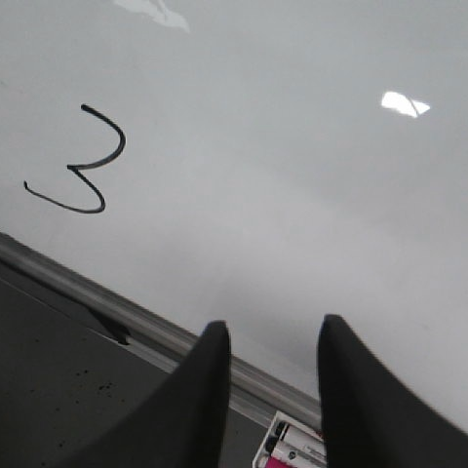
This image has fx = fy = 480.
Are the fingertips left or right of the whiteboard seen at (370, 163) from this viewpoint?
left
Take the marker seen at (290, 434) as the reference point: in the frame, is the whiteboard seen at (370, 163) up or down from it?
up
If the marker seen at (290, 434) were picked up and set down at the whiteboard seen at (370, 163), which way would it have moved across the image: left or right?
right
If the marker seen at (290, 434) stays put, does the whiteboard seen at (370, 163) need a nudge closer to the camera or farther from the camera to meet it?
farther
